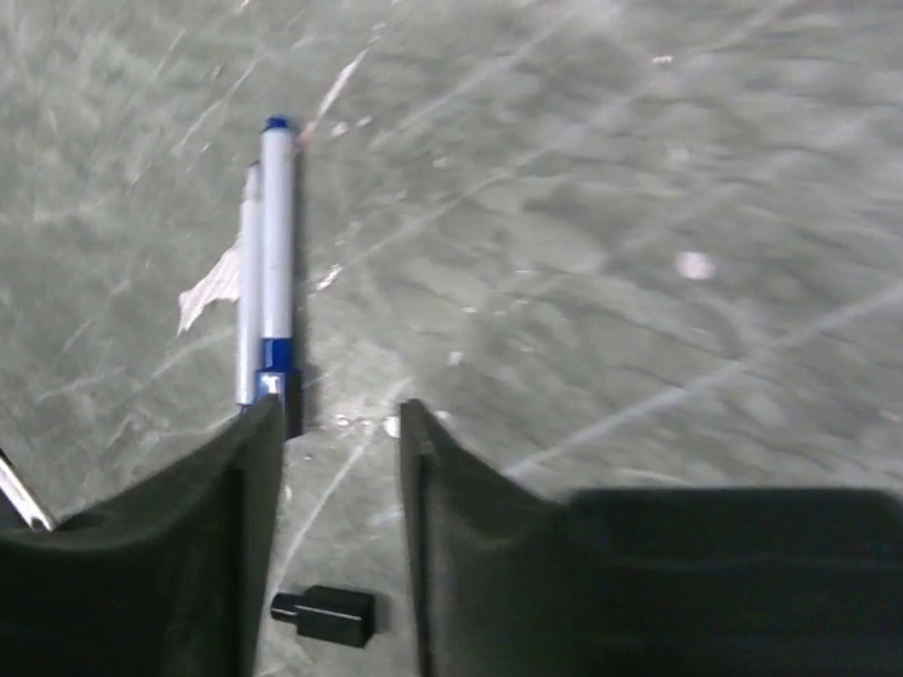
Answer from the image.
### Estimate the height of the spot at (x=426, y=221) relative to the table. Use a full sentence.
The spot at (x=426, y=221) is 0.0 cm above the table.

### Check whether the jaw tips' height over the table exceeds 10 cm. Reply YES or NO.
NO

